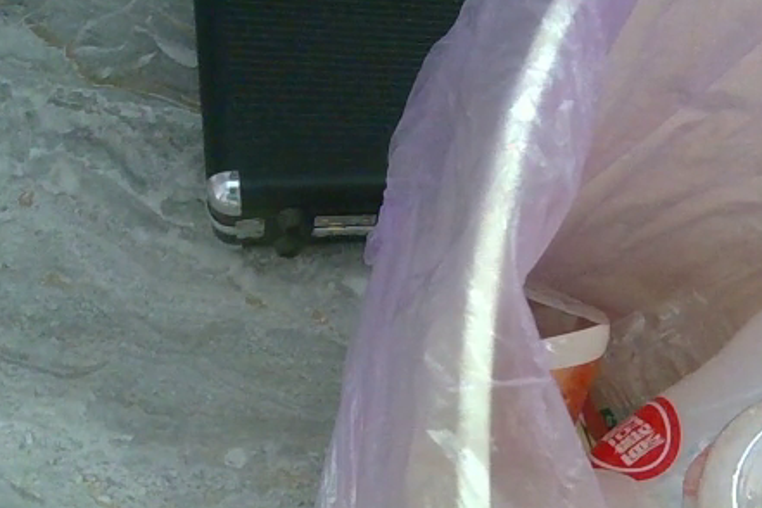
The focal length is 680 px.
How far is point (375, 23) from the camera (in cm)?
35.6
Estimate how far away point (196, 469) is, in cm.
32.9
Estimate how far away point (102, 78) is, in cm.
37.4
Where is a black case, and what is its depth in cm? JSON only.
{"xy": [323, 4], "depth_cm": 35.1}
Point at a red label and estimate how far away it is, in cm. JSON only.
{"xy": [641, 444], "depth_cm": 22.6}
